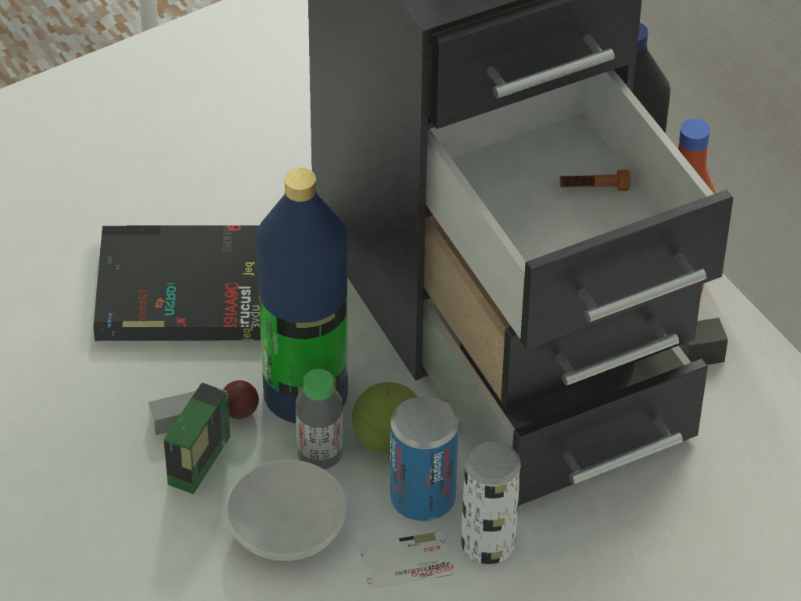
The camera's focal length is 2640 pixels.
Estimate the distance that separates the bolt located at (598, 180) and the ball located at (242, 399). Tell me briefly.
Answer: Estimated: 0.43 metres.
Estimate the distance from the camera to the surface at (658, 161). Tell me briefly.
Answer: It's 2.53 metres away.
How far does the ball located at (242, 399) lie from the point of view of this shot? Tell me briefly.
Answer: The camera is 2.68 metres from the ball located at (242, 399).
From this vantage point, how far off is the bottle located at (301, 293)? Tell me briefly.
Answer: That's 2.56 metres.
